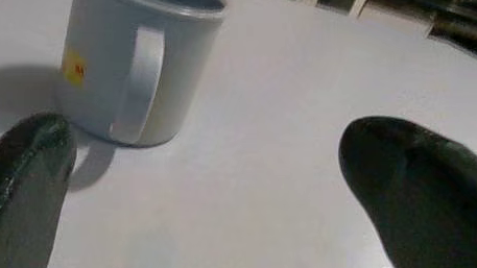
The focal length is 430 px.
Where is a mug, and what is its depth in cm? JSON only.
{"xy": [143, 25], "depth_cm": 18.4}
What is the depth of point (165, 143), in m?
0.242
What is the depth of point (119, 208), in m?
0.187
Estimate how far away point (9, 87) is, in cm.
24.3
